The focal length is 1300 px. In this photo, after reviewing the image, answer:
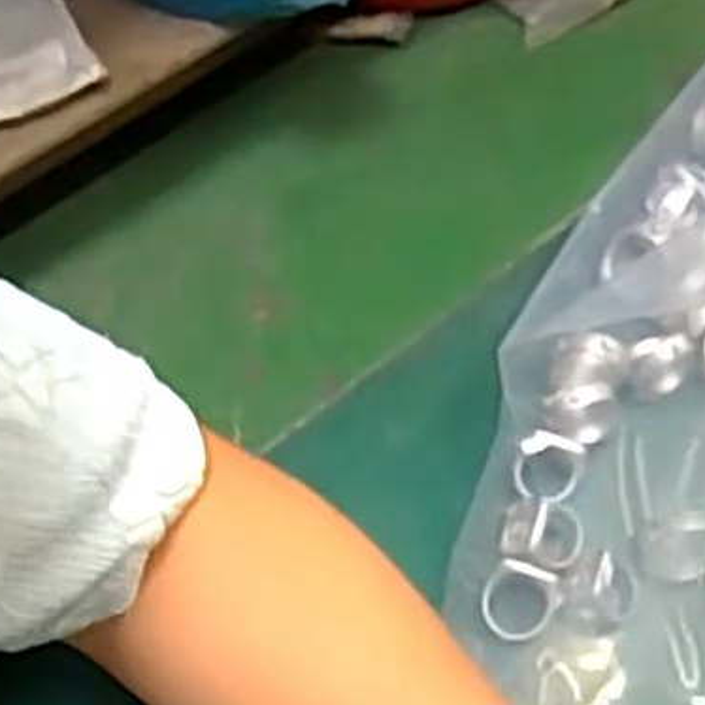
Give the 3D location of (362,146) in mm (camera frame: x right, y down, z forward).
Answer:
(7, -219, 1466)

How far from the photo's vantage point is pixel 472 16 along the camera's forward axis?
1.537 metres

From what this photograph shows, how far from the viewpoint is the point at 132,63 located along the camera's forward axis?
1.234 m

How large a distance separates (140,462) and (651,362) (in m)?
0.225

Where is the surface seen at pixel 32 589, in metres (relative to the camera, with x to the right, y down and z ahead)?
(-0.078, 0.057, 0.308)

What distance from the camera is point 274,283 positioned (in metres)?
1.433

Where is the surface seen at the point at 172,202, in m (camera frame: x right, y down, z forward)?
(-0.195, -0.159, 1.422)

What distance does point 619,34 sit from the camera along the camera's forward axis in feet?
5.014

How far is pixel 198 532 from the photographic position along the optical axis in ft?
1.097

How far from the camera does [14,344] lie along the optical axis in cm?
29.3

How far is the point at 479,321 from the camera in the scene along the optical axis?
1.617ft

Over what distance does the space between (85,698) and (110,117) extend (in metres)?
0.876

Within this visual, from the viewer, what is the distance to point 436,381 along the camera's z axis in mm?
482

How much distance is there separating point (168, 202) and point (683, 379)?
1.000 metres

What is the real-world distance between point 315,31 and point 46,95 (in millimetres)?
425

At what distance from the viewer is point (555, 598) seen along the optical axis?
43.4 centimetres
